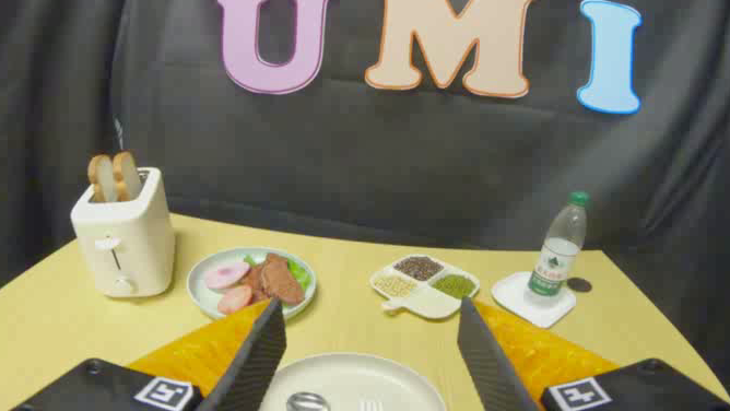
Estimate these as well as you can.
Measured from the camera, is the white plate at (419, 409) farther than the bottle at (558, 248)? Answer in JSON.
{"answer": false}

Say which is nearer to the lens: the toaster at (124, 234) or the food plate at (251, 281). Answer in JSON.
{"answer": "toaster"}

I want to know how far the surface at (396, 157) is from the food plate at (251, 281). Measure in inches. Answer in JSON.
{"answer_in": 16.5}

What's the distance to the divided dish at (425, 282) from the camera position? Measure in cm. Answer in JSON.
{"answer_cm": 58.4}

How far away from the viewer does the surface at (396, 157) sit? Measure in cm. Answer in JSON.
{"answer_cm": 75.7}

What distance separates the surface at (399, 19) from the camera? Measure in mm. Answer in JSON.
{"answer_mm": 627}

